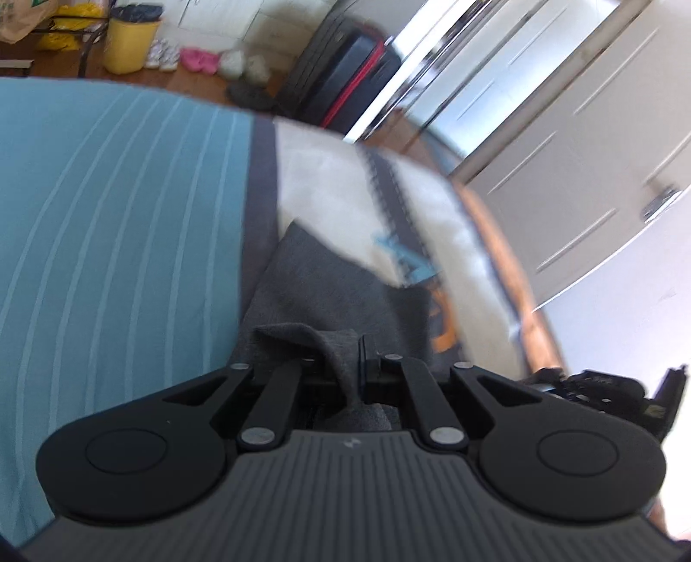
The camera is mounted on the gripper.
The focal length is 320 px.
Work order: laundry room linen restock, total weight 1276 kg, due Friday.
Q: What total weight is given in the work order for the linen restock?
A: 1276 kg
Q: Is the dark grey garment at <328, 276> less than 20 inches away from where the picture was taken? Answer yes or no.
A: Yes
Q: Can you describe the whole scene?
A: A black gripper is over a bed with a blue, white and dark striped cover, where a dark grey piece of cloth is lying. On the wooden floor beyond the bed are a yellow bin, several pairs of shoes and some luggage. White doors are visible on the right, and the view is tilted.
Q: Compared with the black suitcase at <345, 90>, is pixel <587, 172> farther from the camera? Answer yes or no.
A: Yes
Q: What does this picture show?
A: It shows a black gripper at a dark grey piece of cloth on a striped bed, with shoes, luggage and a yellow bin on the floor behind.
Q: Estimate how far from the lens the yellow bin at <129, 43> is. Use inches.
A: 28.5
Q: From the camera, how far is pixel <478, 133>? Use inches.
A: 93.8
